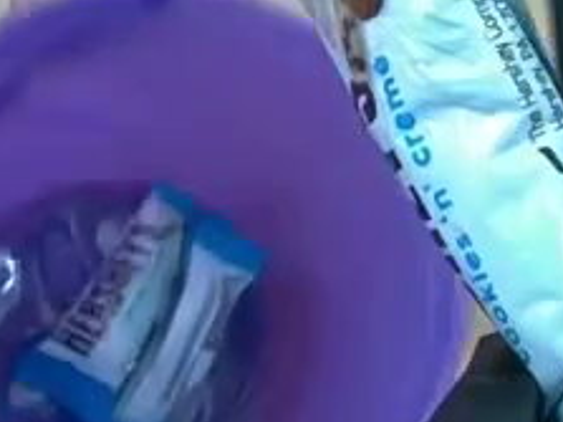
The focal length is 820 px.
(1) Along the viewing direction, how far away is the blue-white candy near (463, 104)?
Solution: It's about 8.8 cm away.
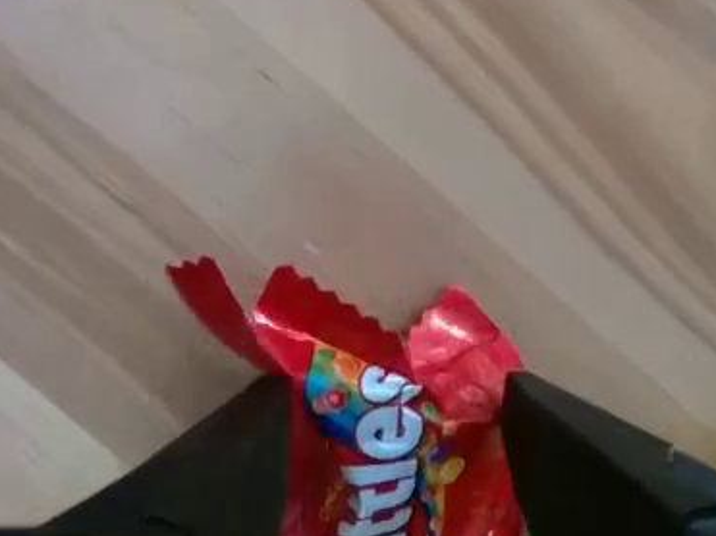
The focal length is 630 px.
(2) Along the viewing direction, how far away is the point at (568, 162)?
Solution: It's about 11.8 cm away.
